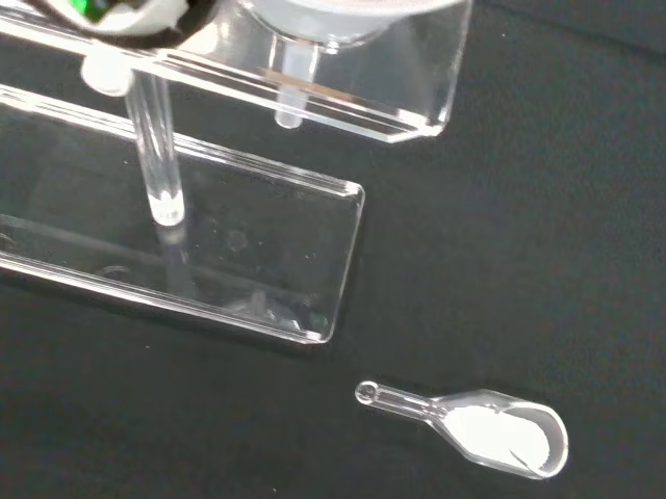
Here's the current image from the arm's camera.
At which pixel can you see a funnel, and how far away, in mm? (Use "unknown" if it's out of view.)
x=333, y=20, 144 millimetres
What's the camera depth reading for the scoop (mm)? (Use "unknown" if it's out of view.)
319 millimetres.
What's the depth of the surface at x=222, y=338 in this frame (mm)?
322 millimetres.
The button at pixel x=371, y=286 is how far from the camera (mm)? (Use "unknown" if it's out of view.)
unknown
